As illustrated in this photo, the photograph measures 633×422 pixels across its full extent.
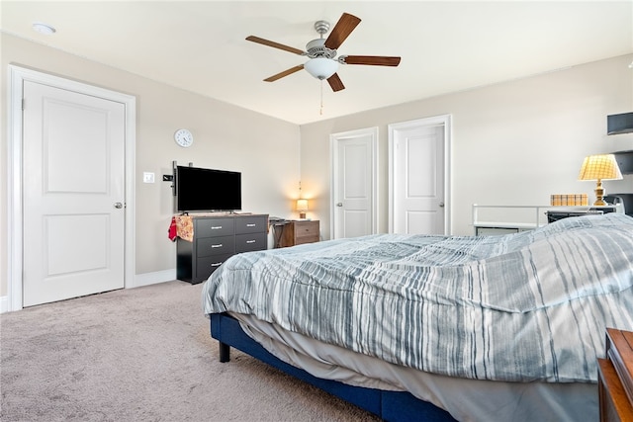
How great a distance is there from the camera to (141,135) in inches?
146

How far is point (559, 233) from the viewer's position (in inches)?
48.3

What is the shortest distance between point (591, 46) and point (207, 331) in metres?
4.39

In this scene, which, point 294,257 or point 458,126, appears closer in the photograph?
point 294,257

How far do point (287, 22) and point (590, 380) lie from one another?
2895mm

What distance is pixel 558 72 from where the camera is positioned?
354 cm

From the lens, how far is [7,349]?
2006mm

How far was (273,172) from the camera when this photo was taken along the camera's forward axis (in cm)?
539

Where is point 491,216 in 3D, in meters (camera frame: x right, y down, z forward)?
(2.25, 0.08, 3.99)

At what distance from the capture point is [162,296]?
3.21 metres

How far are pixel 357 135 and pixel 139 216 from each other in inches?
137

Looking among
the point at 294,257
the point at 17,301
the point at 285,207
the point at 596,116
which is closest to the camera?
the point at 294,257

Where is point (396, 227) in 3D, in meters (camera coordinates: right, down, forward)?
(1.24, 0.26, 4.80)

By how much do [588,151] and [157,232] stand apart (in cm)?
507

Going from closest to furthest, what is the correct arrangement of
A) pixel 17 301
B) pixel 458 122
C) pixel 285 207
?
1. pixel 17 301
2. pixel 458 122
3. pixel 285 207

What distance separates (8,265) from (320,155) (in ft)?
14.2

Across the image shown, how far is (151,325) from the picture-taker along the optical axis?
95.7 inches

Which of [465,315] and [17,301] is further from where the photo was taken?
[17,301]

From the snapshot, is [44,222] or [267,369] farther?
[44,222]

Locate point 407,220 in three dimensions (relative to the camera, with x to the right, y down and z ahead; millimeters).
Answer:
(1408, 152, 4762)

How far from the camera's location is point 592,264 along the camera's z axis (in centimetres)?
88

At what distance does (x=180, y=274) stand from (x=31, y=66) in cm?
260

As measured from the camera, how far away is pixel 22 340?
7.04ft
